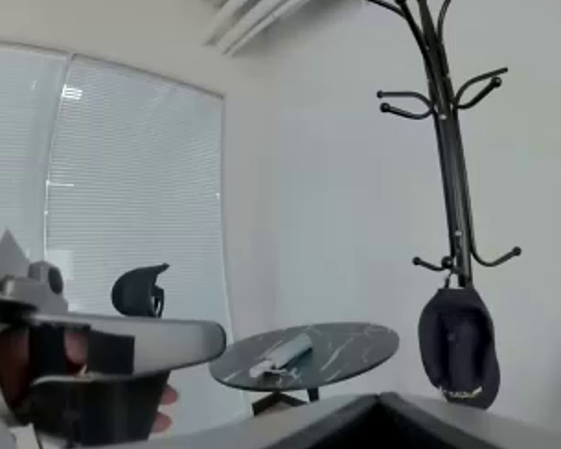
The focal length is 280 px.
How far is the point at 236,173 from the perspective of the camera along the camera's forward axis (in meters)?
2.10

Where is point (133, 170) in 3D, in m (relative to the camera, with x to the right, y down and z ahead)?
(-0.949, -0.349, 1.810)

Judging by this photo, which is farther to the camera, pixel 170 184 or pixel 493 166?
pixel 170 184

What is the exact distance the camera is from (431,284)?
108.3cm

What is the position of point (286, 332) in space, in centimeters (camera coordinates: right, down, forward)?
(1.1, 57.7, 145.9)

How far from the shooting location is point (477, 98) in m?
0.41

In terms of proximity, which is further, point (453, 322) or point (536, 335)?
point (536, 335)

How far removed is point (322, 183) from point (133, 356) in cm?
158.0

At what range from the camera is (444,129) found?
0.48 meters

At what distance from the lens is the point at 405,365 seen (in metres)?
1.16

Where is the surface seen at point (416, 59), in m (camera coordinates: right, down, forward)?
(0.630, -0.867, 1.207)

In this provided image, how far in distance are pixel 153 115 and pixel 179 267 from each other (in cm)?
103.2

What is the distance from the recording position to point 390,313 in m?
1.24

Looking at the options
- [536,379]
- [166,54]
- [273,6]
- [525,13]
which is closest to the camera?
[536,379]

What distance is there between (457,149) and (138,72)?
2163 mm

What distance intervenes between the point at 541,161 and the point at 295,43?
192.6 cm

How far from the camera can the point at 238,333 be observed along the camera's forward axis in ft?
6.16

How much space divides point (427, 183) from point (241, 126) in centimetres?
152.4

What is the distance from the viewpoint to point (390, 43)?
4.398ft

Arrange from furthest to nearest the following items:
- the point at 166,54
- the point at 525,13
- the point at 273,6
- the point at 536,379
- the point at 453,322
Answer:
the point at 166,54, the point at 273,6, the point at 525,13, the point at 536,379, the point at 453,322

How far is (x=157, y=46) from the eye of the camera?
1.95 m

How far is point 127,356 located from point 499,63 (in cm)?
145.3

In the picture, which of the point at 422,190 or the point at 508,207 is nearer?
the point at 508,207
